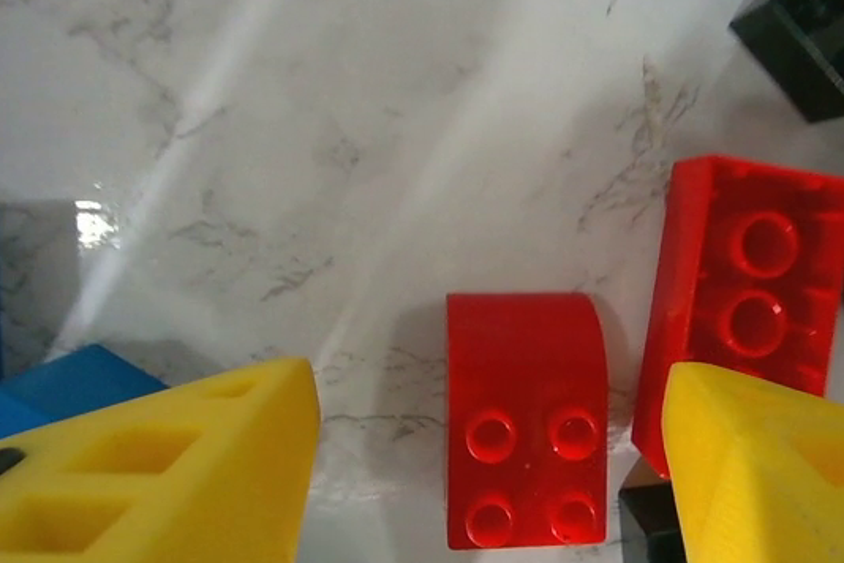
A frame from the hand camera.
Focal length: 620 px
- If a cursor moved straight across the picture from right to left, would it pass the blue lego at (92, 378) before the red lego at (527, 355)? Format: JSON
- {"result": "no"}
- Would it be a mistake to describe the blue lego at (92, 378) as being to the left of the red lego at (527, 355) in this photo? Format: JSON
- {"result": "no"}
